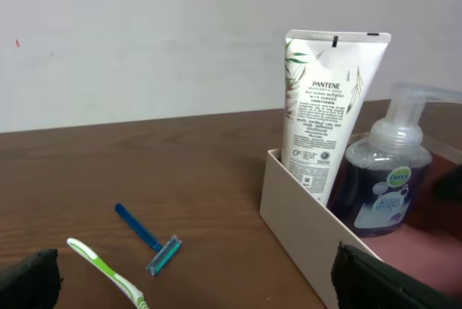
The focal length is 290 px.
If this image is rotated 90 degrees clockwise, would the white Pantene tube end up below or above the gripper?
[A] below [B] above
[A] below

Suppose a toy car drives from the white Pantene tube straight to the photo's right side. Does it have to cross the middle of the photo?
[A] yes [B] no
[B] no

